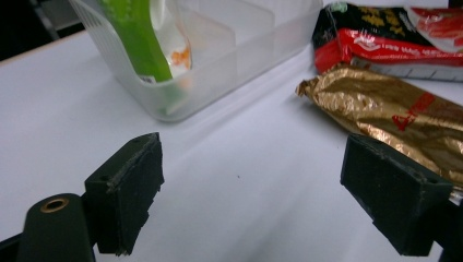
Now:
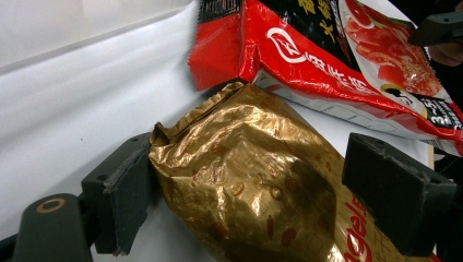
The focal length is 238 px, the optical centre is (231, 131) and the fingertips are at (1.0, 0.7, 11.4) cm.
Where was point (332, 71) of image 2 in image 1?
[406, 49]
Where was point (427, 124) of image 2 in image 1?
out of view
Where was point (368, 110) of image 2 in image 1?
[441, 63]
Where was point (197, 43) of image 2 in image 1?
[316, 57]
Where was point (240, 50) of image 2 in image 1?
[340, 51]
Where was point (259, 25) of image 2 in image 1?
[348, 39]
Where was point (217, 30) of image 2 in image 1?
[325, 48]
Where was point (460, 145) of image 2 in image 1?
out of view
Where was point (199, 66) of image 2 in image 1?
[319, 64]
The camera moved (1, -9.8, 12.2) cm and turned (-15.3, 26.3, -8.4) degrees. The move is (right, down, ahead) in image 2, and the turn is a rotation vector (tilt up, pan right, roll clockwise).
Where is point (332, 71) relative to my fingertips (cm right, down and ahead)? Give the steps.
In image 1: (406, 49)
Lens distortion: small
With the camera's turn undone = (406, 49) rotated by (15.3, -26.3, 8.4) degrees = (295, 13)
Disparity in y = 13 - 71 = -58 px
Pixels from centre = 13 - 131 = -118 px
Depth = (focal length * move down - pixels from centre * move ahead) / disparity = (238 * (-9.8) - (-118) * 12.2) / (-58) = (-2332.4 - (-1439.6)) / (-58) = -892.8 / (-58) = 15.4 cm
Right of the camera = (x - centre x) * depth / focal length = (332 - 231) * 15.4 / 238 = 6.5 cm
Down from the camera = (y - centre y) * depth / focal length = (71 - 131) * 15.4 / 238 = -3.9 cm
From the fingertips = (right, down, depth) - fingertips = (6.5, -3.9, 15.4) - (1.0, 0.7, 11.4) = (5.5, -4.6, 4.0) cm
Is that point where the fingertips would close? no
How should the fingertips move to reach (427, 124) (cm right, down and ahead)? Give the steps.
In image 1: out of view, so can't triangulate
Depth ~ 16.4 cm
Right of the camera ~ 13.7 cm
Down from the camera ~ -0.4 cm
From the fingertips = (right, down, depth) - fingertips = (13.7, -0.4, 16.4) - (1.0, 0.7, 11.4) = (12.7, -1.1, 5.0) cm
Is that point where the fingertips would close? no
